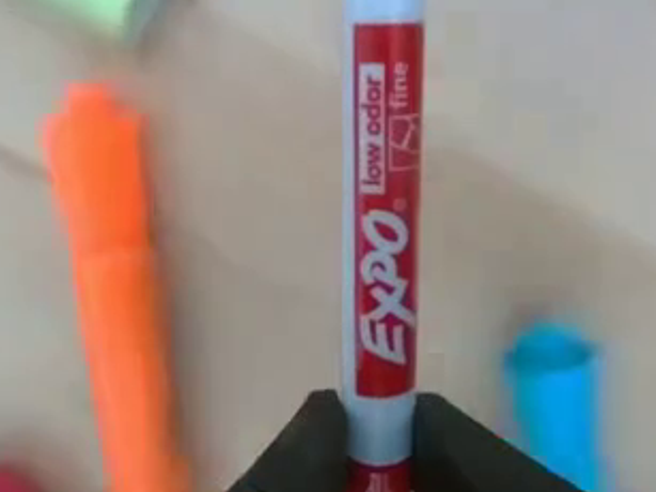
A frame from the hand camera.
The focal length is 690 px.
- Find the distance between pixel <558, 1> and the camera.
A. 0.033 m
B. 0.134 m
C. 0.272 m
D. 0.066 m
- B
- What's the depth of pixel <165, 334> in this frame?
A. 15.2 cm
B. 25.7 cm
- A
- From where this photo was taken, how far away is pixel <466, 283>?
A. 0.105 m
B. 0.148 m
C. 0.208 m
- B
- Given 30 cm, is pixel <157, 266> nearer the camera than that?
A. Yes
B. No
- A
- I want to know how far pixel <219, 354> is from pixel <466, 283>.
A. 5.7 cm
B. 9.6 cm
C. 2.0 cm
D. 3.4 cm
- A
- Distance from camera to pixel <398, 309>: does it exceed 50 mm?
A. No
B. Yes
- B
